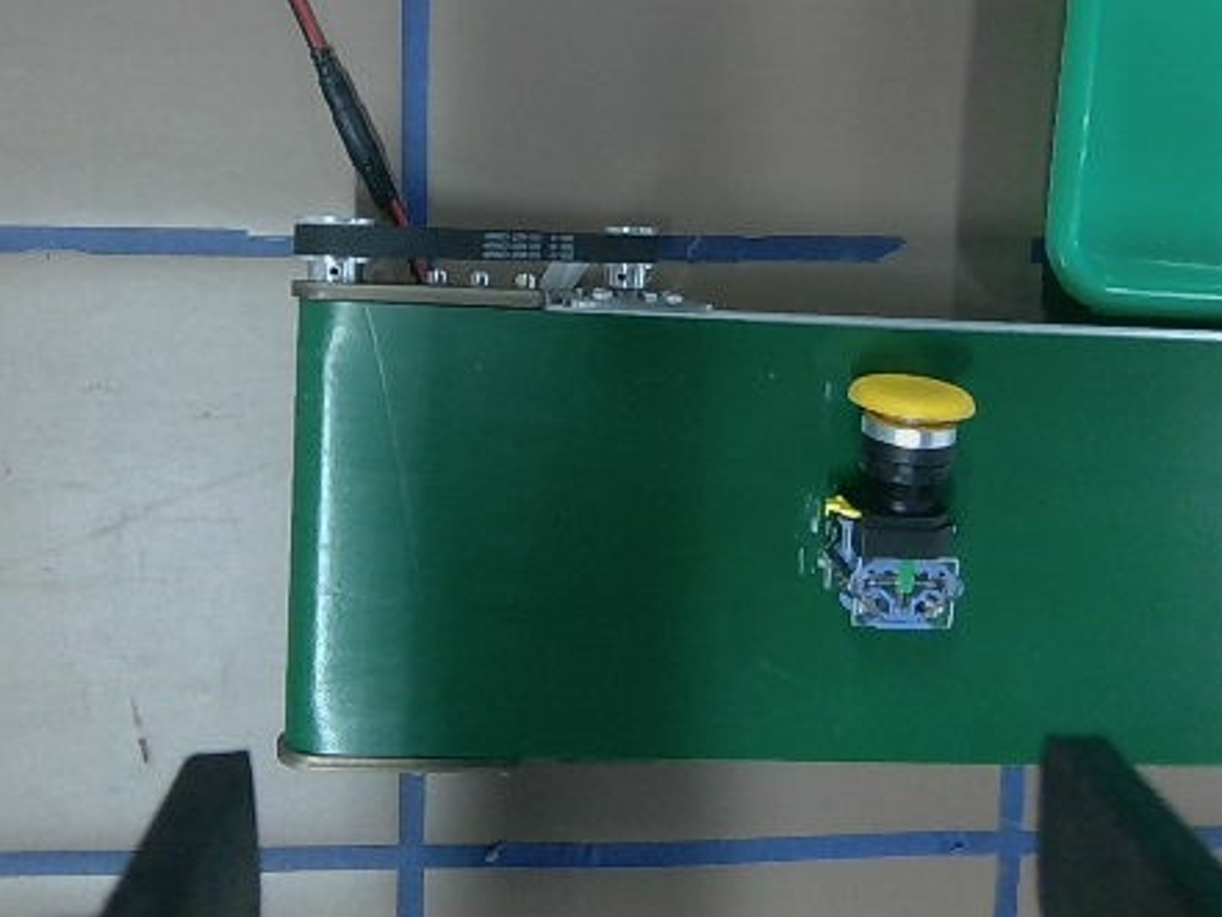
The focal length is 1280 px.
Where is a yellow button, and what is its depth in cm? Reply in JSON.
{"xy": [896, 397], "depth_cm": 41.5}
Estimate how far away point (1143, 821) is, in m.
0.12
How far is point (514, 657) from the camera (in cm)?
42.0
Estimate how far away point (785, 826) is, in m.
0.51
